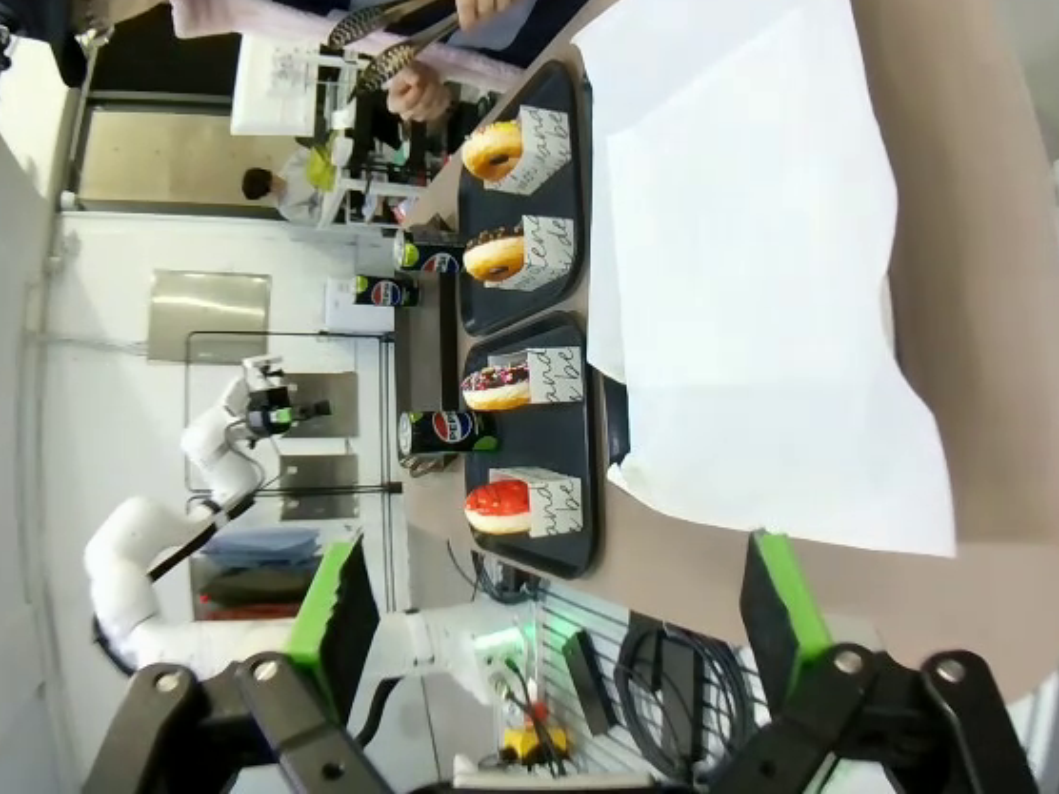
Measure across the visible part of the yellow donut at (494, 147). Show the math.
Actual span ~ 5.7 cm
Opposite edges: (492, 124), (492, 179)
Span in the image = 179 - 124 = 55 px
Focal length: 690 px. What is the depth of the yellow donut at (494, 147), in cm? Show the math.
Depth = focal length * actual span / span in the image = 690 * 5.7 / 55 = 71.5 cm
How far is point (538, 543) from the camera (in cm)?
67.3
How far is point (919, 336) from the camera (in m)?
0.313
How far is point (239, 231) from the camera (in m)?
3.795
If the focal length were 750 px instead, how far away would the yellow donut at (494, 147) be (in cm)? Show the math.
Depth = focal length * actual span / span in the image = 750 * 5.7 / 55 = 77.7 cm
